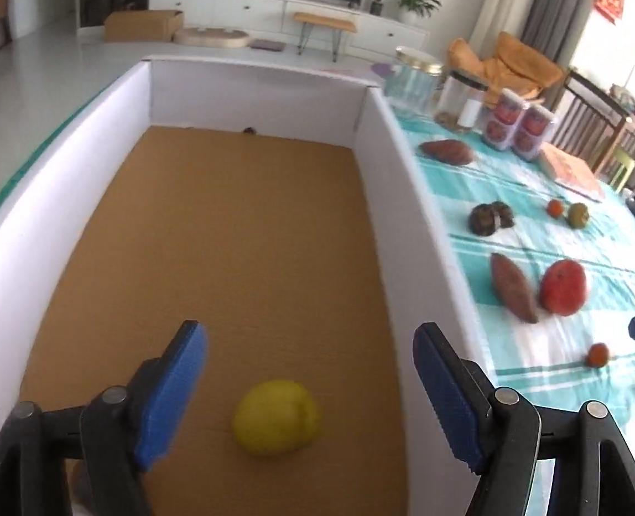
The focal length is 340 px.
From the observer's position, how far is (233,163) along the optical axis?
380mm

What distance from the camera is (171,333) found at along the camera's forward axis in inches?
9.31

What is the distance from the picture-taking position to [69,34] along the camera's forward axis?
2.193m

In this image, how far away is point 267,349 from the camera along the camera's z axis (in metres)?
0.249

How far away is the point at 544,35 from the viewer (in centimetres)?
178.9

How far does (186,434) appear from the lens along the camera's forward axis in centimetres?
19.2

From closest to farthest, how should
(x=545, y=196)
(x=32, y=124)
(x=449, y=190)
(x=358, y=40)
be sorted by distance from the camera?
(x=449, y=190) < (x=545, y=196) < (x=32, y=124) < (x=358, y=40)

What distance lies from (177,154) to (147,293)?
0.197m

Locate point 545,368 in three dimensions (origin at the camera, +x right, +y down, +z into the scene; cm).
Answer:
(24.0, 12.0, 28.8)

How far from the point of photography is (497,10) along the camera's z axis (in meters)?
1.953

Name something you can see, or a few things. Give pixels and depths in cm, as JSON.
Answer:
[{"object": "white-walled box", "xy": [390, 158], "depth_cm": 31.3}]

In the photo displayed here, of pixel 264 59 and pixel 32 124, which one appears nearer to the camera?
pixel 32 124

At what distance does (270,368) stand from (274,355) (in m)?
0.011

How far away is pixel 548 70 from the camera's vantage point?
67.72 inches

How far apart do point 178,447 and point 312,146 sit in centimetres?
38.2

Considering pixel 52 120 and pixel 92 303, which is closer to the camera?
pixel 92 303

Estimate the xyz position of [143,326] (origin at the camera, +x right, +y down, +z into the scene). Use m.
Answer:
(-0.132, 0.054, 0.233)

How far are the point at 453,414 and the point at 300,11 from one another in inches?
113.10
